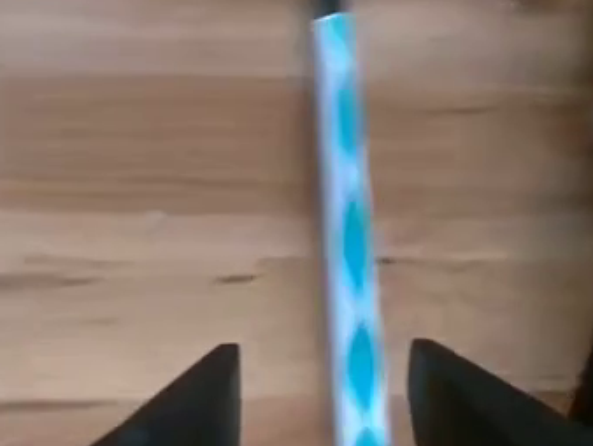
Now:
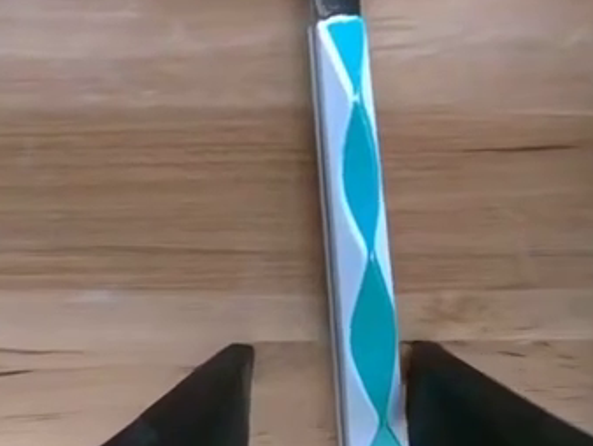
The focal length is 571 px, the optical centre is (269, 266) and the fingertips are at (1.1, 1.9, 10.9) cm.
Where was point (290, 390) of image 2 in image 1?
[289, 297]
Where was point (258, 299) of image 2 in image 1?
[266, 222]
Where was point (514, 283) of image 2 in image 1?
[448, 214]
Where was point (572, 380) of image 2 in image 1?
[497, 293]
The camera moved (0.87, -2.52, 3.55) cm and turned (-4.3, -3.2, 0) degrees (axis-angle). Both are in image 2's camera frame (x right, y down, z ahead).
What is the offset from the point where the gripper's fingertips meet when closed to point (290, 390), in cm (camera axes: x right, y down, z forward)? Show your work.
In image 1: (289, 297)
Lens distortion: small
Without the rotation = (289, 297) rotated by (4.3, 3.2, 0) degrees = (321, 254)
Shift in y = 254 - 390 = -136 px
Pixels from centre = 254 - 266 = -12 px
Depth = (focal length * move down - pixels from centre * move ahead) / shift = (571 * (-2.52) - (-12) * 3.55) / (-136) = (-1438.92 - (-42.6)) / (-136) = -1396.32 / (-136) = 10.3 cm
Right of the camera = (x - centre x) * depth / focal length = (290 - 269) * 10.3 / 571 = 0.4 cm
Down from the camera = (y - centre y) * depth / focal length = (390 - 266) * 10.3 / 571 = 2.2 cm
From the fingertips = (right, down, depth) - fingertips = (0.4, 2.2, 10.3) - (1.1, 1.9, 10.9) = (-0.7, 0.3, -0.6) cm
Would closing now pinch that exact spot? yes
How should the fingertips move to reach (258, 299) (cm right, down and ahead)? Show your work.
In image 1: (266, 222)
Lens distortion: small
Without the rotation = (266, 222) rotated by (4.3, 3.2, 0) degrees = (298, 178)
Shift in y = 178 - 299 = -121 px
Pixels from centre = 178 - 266 = -88 px
Depth = (focal length * move down - pixels from centre * move ahead) / shift = (571 * (-2.52) - (-88) * 3.55) / (-121) = (-1438.92 - (-312.4)) / (-121) = -1126.52 / (-121) = 9.3 cm
Right of the camera = (x - centre x) * depth / focal length = (258 - 269) * 9.3 / 571 = -0.2 cm
Down from the camera = (y - centre y) * depth / focal length = (299 - 266) * 9.3 / 571 = 0.5 cm
From the fingertips = (right, down, depth) - fingertips = (-0.2, 0.5, 9.3) - (1.1, 1.9, 10.9) = (-1.3, -1.4, -1.6) cm
Would closing now pinch that exact spot? maybe
